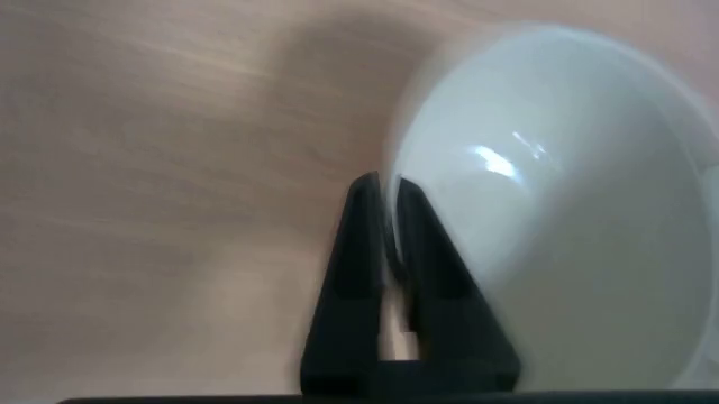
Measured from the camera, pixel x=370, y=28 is 18.6 cm away.
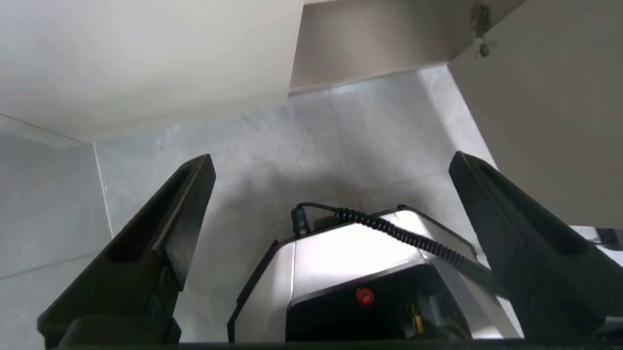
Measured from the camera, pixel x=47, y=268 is 47.1 cm away.
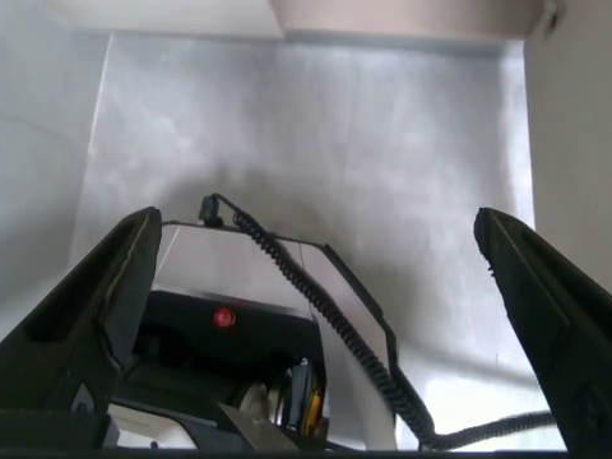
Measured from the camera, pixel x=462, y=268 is 74.0 cm away.
